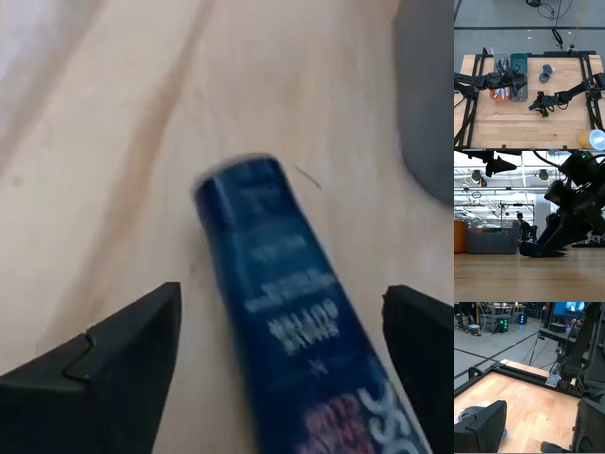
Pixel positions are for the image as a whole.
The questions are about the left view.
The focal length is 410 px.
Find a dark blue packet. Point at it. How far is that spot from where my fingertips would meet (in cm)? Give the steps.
Where the fingertips would meet: at (280, 297), depth ≈ 10.9 cm
Dark blue packet: at (278, 309), depth ≈ 10.4 cm
Forward = object depth − fingertip depth = 10.4 − 10.9 = -0.5 cm
Right of the fingertips ≈ -0.1 cm
Down from the fingertips ≈ 0.2 cm
Straight-line distance = √(forward² + right² + down²) = √((-0.5)² + (-0.1)² + 0.2²) = 0.5 cm
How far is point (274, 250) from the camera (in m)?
0.108
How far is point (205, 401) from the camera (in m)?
0.111
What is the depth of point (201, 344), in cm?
11.8
